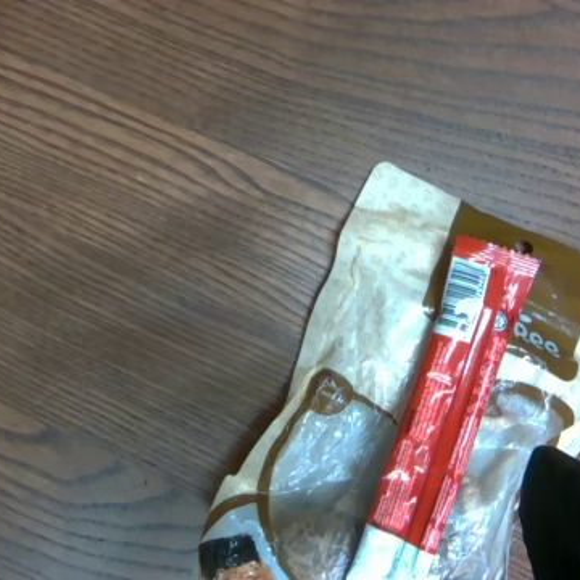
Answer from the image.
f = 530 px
<question>Measure how far the red stick pack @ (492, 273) is from the gripper's fingertips.</question>
<answer>About 6.4 in.</answer>
